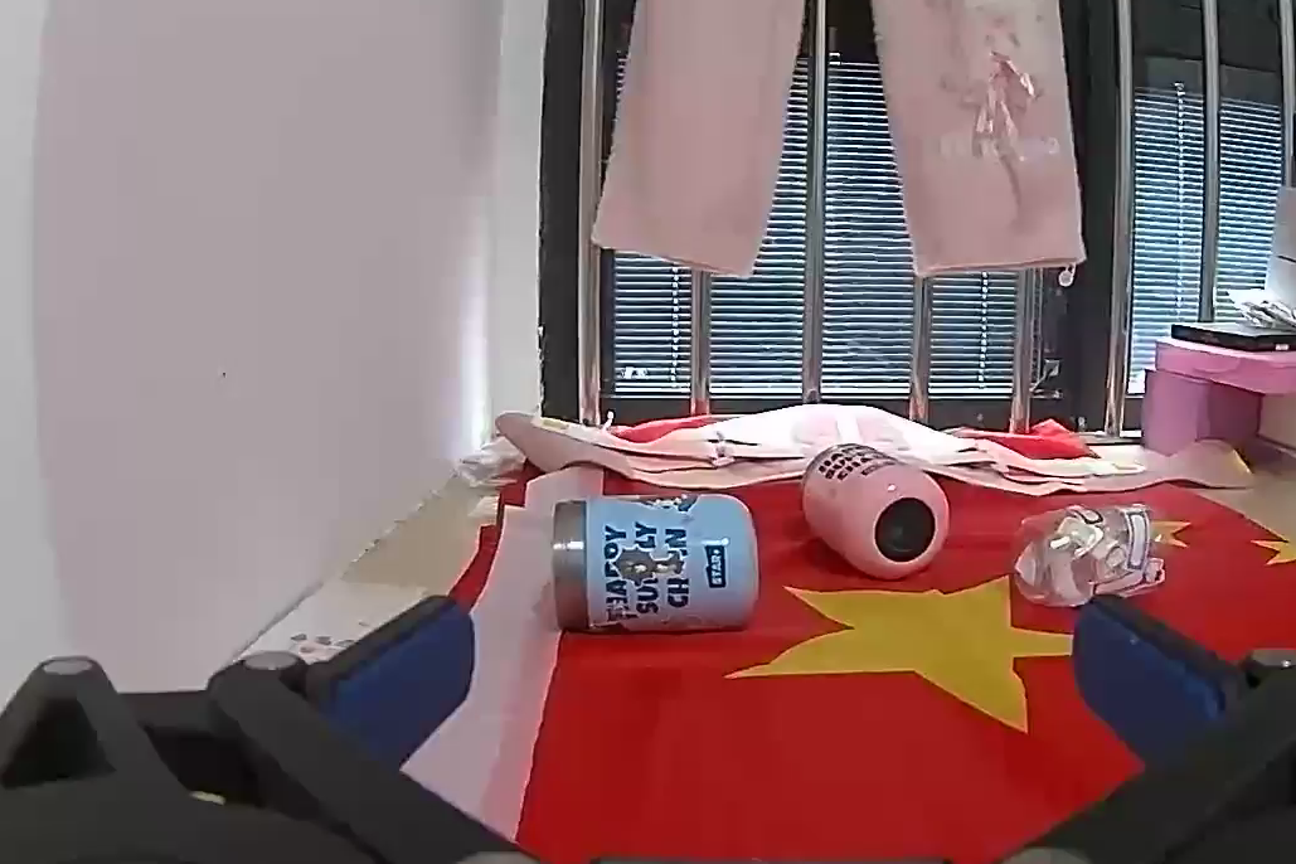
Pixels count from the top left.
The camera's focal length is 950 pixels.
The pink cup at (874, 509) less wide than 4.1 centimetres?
no
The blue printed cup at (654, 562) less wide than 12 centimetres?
yes
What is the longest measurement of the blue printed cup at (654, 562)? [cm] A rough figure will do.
11
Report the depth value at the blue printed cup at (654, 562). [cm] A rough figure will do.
50
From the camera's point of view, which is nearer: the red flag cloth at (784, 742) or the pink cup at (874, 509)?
red flag cloth
